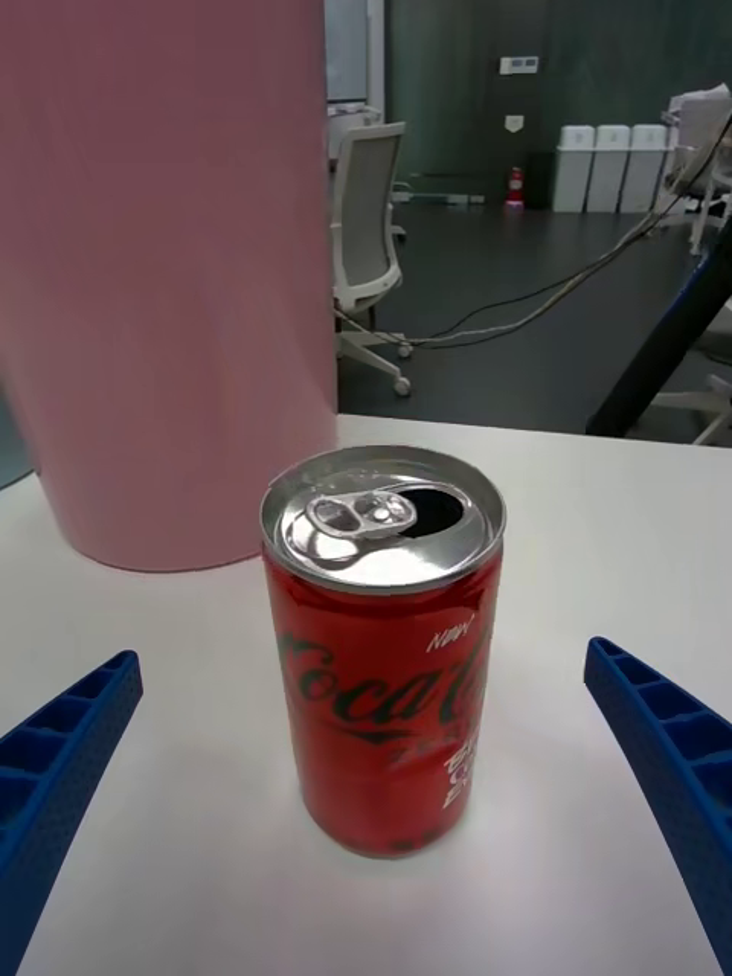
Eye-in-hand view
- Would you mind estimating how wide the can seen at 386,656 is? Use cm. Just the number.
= 4.7
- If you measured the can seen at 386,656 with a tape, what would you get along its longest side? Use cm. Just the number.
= 11.1
